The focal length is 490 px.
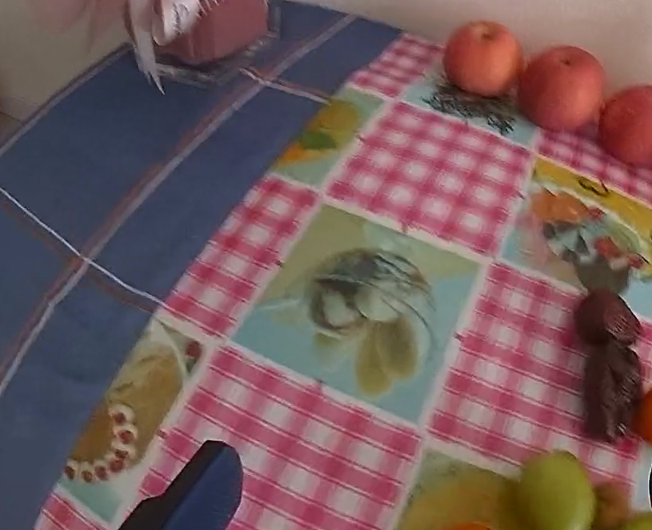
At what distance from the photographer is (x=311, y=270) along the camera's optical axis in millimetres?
304

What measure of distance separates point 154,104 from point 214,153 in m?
0.103

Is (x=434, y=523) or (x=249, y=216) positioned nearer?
(x=434, y=523)

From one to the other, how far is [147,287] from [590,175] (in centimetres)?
34.2

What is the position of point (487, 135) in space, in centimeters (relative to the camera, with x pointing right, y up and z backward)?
(12.7, 10.7, -37.4)

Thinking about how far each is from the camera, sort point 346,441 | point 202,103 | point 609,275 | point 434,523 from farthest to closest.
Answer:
1. point 202,103
2. point 609,275
3. point 346,441
4. point 434,523

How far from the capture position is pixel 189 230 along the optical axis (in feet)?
1.068

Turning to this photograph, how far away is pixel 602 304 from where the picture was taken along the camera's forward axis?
24.9cm

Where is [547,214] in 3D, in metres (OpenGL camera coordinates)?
(0.155, 0.037, -0.322)

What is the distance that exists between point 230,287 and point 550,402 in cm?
20.1

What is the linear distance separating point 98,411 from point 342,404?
5.56 inches

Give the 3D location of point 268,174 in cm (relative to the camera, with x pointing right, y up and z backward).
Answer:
(-4.3, 6.6, -35.4)

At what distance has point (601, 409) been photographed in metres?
0.222

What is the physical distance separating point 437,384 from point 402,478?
2.21 inches

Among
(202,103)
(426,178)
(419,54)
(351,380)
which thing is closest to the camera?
(351,380)

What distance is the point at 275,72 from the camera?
1.428ft

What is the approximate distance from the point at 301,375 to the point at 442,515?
10.5cm

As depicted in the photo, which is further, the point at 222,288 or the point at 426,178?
the point at 426,178

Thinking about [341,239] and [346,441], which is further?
[341,239]

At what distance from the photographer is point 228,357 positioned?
0.270 meters

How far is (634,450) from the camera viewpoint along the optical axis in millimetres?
224

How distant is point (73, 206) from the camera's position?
346 millimetres

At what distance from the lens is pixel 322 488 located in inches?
8.92
